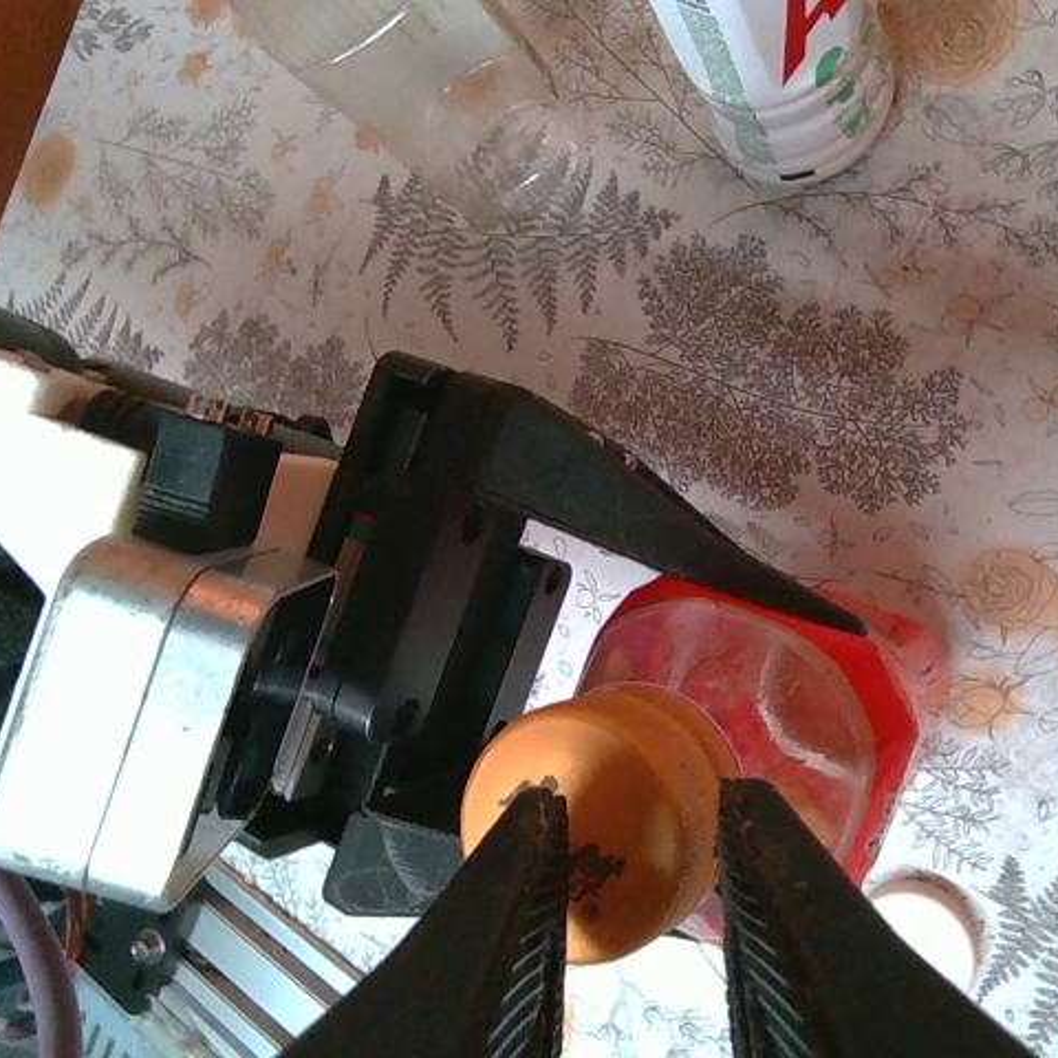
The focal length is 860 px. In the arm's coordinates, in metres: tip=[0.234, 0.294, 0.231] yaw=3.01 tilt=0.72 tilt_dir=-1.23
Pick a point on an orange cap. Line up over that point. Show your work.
Orange cap: pixel (635, 761)
Spot straight below the gripper: (645, 824)
Error right in the image ≈ 0.000 m
Error up in the image ≈ 0.007 m
Image right, in the arm's axes = (cos(yaw), sin(yaw)) = (cos(3.01), sin(3.01)) = (-0.991, 0.131)
Image up, in the arm's axes = (-sin(yaw), cos(yaw)) = (-0.131, -0.991)
Move = error right × image right + error up × image up = 0.000 × (-0.991, 0.131) + 0.007 × (-0.131, -0.991) = (-0.001, -0.007) m
Target = tip + move = (0.234, 0.294) + (-0.001, -0.007) = (0.233, 0.287) m
Distance to move = √((-0.001)² + (-0.007)²) = 0.007 m
Lined up before the move (within 0.02 m)? 0.007 < 0.02, so yes
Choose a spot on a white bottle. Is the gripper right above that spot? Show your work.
White bottle: pixel (792, 76)
Spot straight below the gripper: (645, 824)
Error right in the image ≈ -0.005 m (measured parallel to the ground, though from here the point appears right of the landing spot)
Error up in the image ≈ 0.197 m
Image right, in the arm's axes = (cos(yaw), sin(yaw)) = (cos(3.01), sin(3.01)) = (-0.991, 0.131)
Image up, in the arm's axes = (-sin(yaw), cos(yaw)) = (-0.131, -0.991)
Move = error right × image right + error up × image up = -0.005 × (-0.991, 0.131) + 0.197 × (-0.131, -0.991) = (-0.021, -0.196) m
Target = tip + move = (0.234, 0.294) + (-0.021, -0.196) = (0.213, 0.098) m
Distance to move = √((-0.021)² + (-0.196)²) = 0.197 m
Lined up (within 0.02 m)? 0.197 ≥ 0.02, so no
